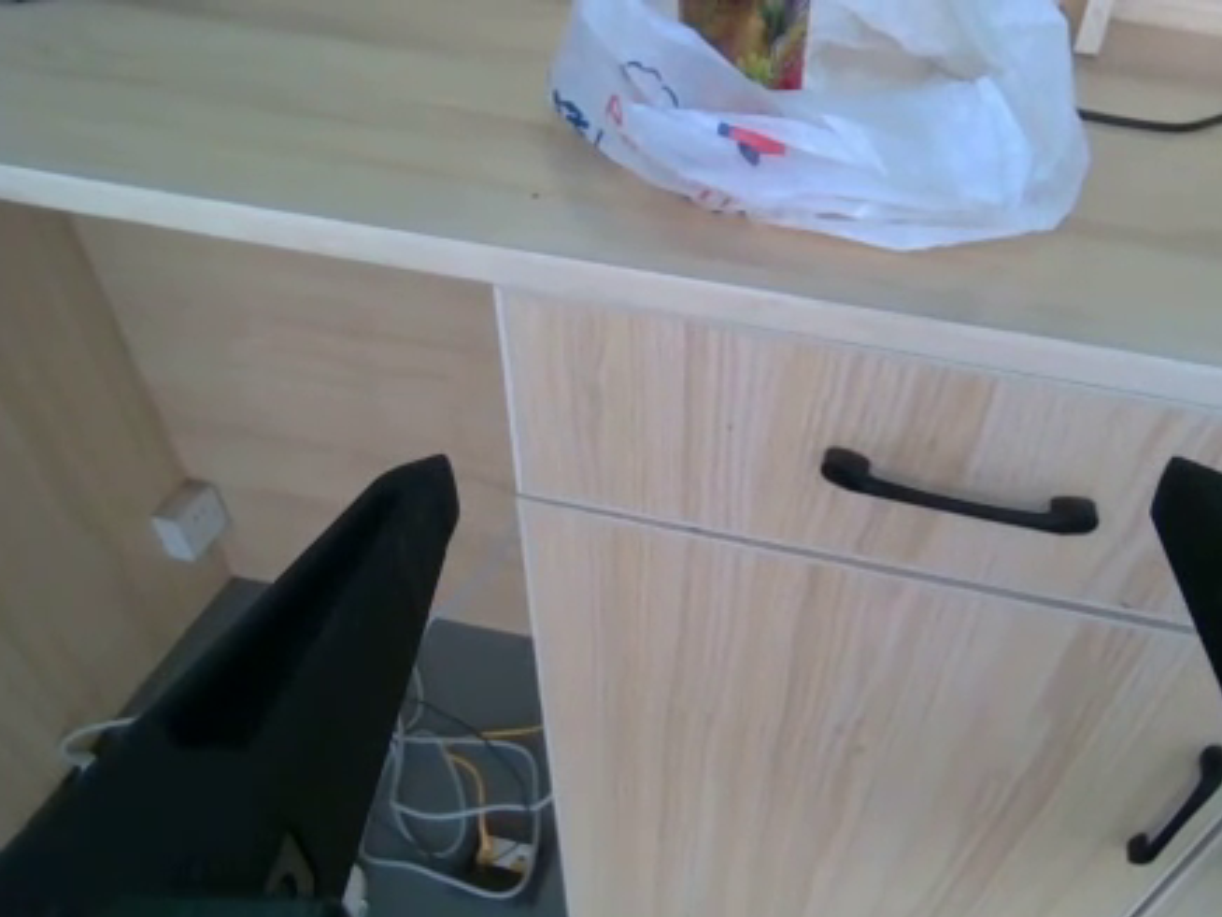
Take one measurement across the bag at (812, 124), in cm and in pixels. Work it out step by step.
Physical span ≈ 24.3 cm
Edges: (573, 124), (1080, 124)
Span in the image = 1080 − 573 = 507 px
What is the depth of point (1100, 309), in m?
0.398
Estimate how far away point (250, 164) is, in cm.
44.2
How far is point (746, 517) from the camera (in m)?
0.478
